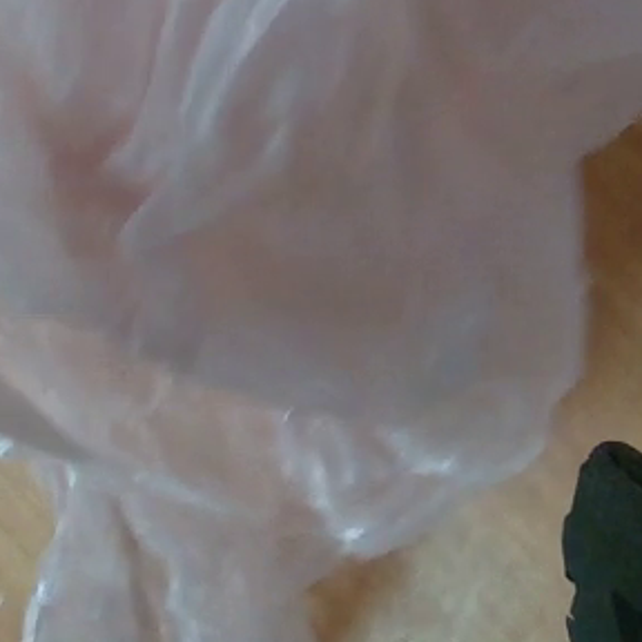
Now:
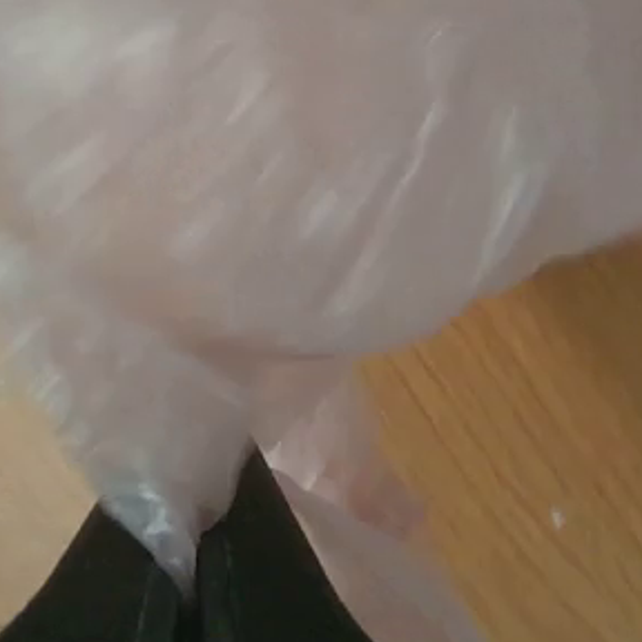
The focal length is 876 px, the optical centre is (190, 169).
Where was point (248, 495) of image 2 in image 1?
on the gripper
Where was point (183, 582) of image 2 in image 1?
on the gripper
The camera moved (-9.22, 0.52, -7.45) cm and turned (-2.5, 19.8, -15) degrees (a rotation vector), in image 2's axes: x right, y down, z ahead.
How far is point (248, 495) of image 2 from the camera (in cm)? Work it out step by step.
Match in image 1: it moves with the camera, so can't triangulate
Estimated depth ≈ 7.4 cm
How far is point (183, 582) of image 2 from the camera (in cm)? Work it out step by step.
Match in image 1: it moves with the camera, so can't triangulate
Estimated depth ≈ 6.7 cm
